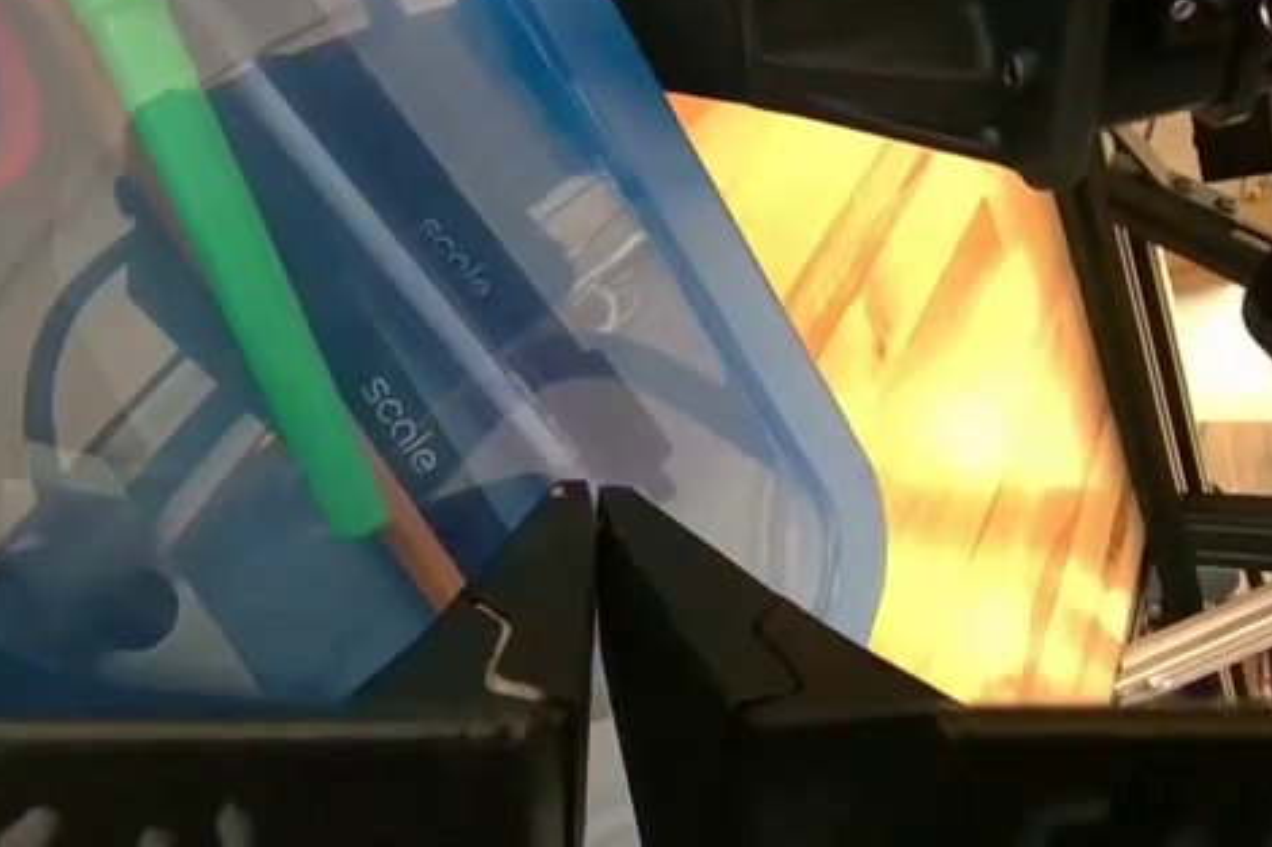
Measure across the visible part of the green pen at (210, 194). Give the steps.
True size ≈ 1.1 cm
Edges: (174, 213), (244, 178)
Size in the image = √((244 − 174)² + (213 − 178)²) = 78 px
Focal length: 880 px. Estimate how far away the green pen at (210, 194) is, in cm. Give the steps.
Depth = focal length × true size ÷ size in the image = 880 × 1.1 ÷ 78 = 12.4 cm
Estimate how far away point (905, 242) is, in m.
0.268
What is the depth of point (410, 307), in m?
0.146
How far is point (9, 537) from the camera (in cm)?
10.9
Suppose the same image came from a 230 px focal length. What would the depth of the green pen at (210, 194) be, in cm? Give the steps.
Depth = focal length × true size ÷ size in the image = 230 × 1.1 ÷ 78 = 3.2 cm
